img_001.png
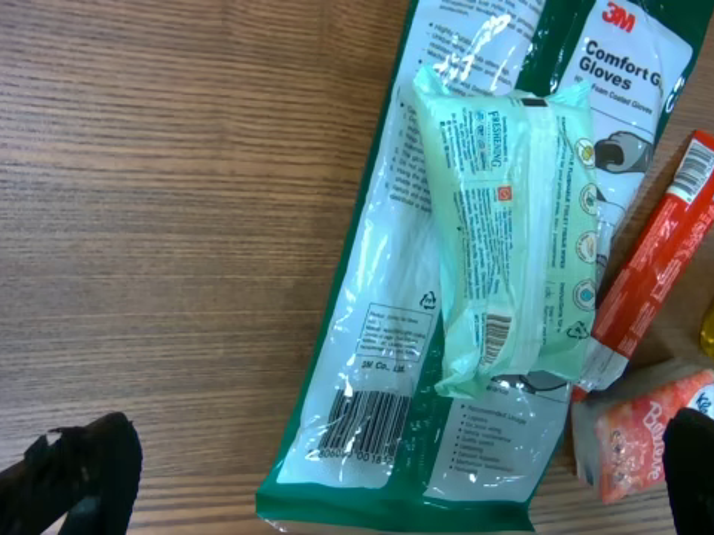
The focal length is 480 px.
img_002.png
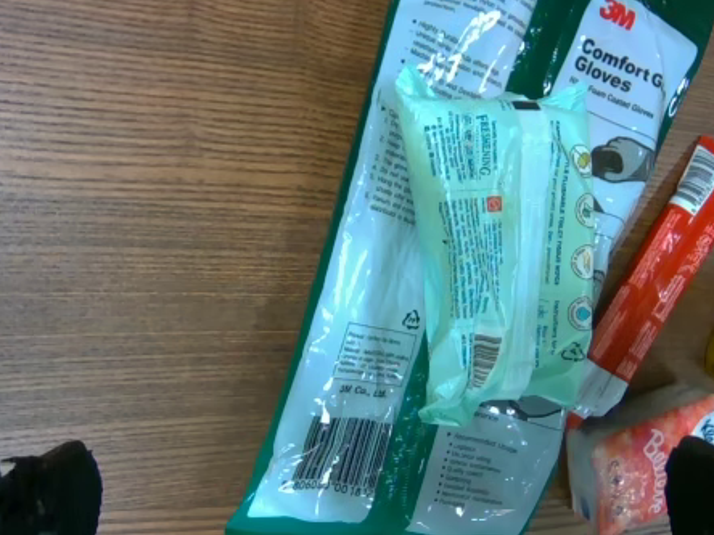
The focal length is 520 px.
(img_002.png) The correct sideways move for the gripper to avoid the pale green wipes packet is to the left.
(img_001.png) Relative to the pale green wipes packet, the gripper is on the left.
